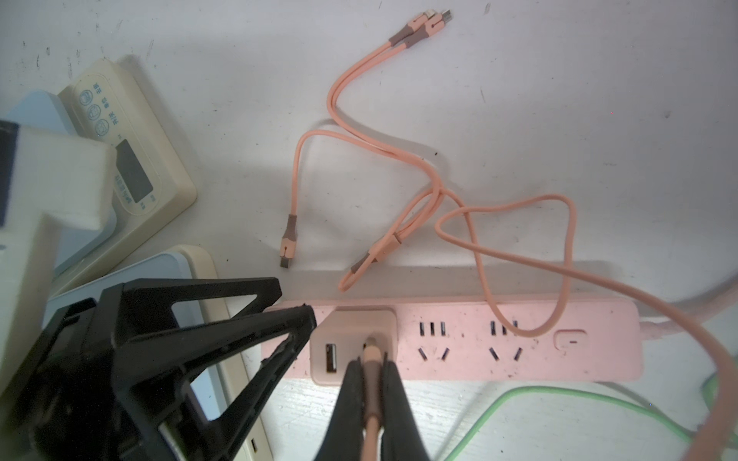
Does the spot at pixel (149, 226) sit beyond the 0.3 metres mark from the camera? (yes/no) No
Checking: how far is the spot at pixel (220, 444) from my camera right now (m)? 0.106
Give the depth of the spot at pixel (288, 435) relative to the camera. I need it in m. 0.197
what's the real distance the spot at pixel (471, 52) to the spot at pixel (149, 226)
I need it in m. 0.278
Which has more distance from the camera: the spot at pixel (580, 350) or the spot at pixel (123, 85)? spot at pixel (123, 85)
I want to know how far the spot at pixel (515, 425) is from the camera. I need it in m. 0.178
